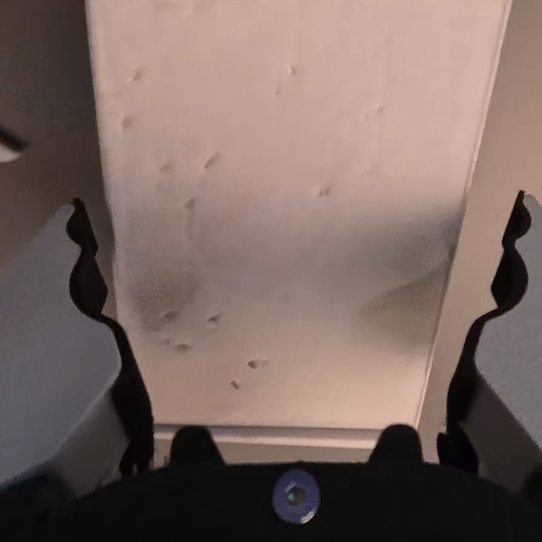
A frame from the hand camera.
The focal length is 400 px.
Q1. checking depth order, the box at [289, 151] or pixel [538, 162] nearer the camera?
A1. The box at [289, 151]

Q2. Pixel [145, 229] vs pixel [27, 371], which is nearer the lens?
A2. Pixel [27, 371]

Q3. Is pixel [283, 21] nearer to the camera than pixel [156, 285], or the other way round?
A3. Pixel [283, 21]

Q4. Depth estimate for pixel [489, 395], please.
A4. 6.7 centimetres

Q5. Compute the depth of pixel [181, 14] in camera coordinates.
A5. 9.3 centimetres

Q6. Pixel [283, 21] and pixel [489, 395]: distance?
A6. 9.2 centimetres

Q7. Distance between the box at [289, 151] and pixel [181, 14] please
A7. 4.3 centimetres

